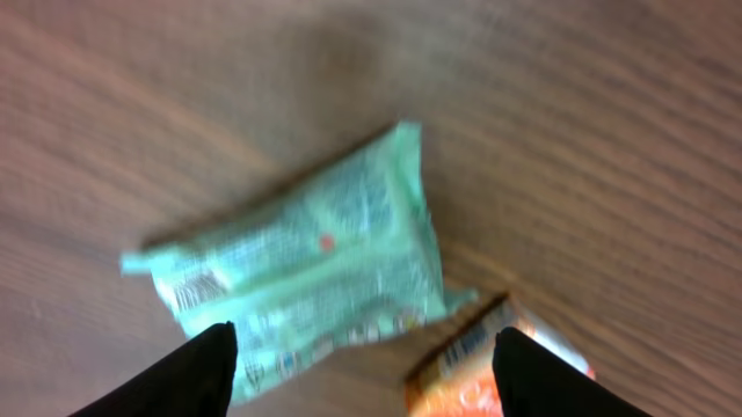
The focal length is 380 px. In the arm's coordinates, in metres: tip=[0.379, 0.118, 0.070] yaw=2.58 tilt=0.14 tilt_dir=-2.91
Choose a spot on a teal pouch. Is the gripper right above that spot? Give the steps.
Teal pouch: pixel (315, 271)
Going straight down, the gripper lands at: (354, 243)
Error right in the picture: about -0.016 m
Error up in the picture: about -0.014 m
Picture right, in the arm's axes = (cos(yaw), sin(yaw)) = (cos(2.58), sin(2.58)) = (-0.846, 0.533)
Picture up, in the arm's axes = (-sin(yaw), cos(yaw)) = (-0.533, -0.846)
Move = error right * picture right + error up * picture up = -0.016 * (-0.846, 0.533) + (-0.014) * (-0.533, -0.846) = (0.021, 0.003) m
New position = tip + move = (0.379, 0.118) + (0.021, 0.003) = (0.400, 0.121) m
Length of the move = sqrt(0.021^2 + 0.003^2) = 0.021 m
Lined up (within 0.02 m)? 0.021 >= 0.02, so no
